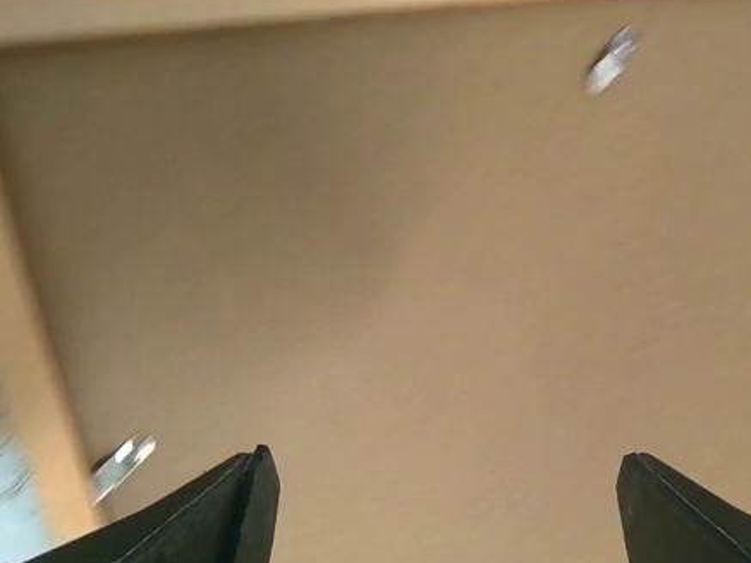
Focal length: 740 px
<question>What advance is still needed to bring the fingertips level with the small metal clip seen at (112, 471)? Answer in centimetres.</question>
<answer>The small metal clip seen at (112, 471): 3.8cm.</answer>
<question>sideways offset the small metal clip seen at (112, 471) vs gripper
Answer in centimetres.</question>
<answer>That's 10.3cm to the left.</answer>
